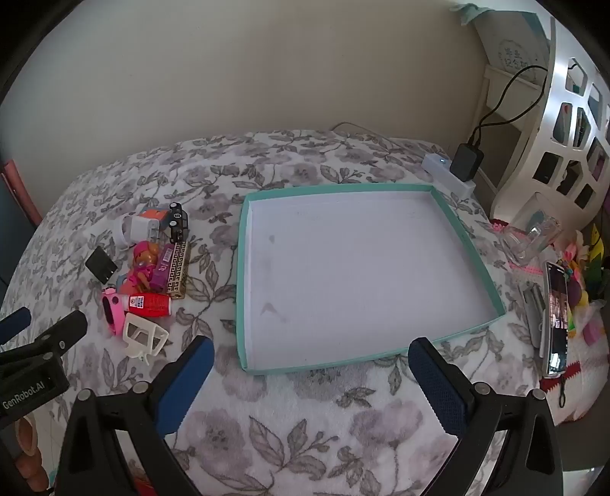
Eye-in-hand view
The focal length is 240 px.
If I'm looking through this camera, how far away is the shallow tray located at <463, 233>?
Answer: It's about 272 millimeters away.
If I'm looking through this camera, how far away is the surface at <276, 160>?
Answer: It's about 409 millimeters away.
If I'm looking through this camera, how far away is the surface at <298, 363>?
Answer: It's about 211 millimeters away.
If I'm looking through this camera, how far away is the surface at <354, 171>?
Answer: It's about 387 millimeters away.
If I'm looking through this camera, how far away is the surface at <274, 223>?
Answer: It's about 312 millimeters away.
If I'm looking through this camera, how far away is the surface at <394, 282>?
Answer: It's about 259 millimeters away.
